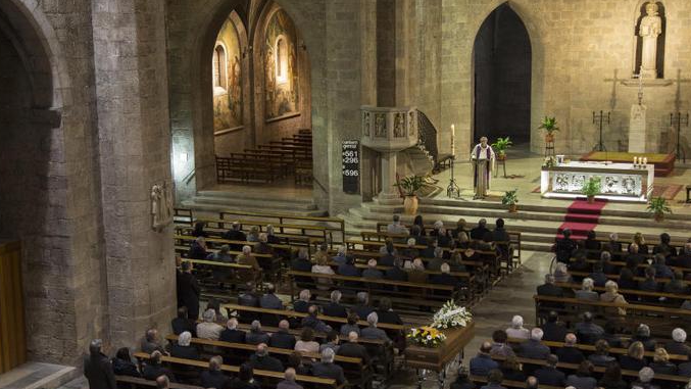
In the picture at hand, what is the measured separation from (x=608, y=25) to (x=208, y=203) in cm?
1331

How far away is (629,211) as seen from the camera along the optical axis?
24.8 metres

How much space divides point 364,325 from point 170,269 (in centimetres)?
367

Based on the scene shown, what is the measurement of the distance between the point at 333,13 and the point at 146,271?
444 inches

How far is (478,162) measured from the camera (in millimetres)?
25974

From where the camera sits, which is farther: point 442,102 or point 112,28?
point 442,102

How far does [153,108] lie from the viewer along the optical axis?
57.3 ft

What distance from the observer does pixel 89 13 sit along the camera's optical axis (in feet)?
55.0

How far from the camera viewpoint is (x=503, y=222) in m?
24.3

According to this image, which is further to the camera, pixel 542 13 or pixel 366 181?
pixel 542 13

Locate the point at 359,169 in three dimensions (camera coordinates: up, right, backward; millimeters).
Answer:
(635, 370, -26914)

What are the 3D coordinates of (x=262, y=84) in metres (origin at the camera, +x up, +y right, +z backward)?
(3.73, -2.79, -35.09)

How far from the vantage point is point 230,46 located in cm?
3318

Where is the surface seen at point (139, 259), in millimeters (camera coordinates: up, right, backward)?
(-1097, -3462, -17401)

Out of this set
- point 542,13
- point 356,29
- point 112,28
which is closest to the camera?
point 112,28

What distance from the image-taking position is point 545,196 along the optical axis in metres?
26.4

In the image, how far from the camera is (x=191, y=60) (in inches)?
1150

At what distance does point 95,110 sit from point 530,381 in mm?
8419

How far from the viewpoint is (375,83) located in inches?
1063

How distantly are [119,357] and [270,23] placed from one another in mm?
21874

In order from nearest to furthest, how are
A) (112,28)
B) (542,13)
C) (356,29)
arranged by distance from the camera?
1. (112,28)
2. (356,29)
3. (542,13)

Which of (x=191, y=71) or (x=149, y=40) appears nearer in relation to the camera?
(x=149, y=40)

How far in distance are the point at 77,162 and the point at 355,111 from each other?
36.4 feet
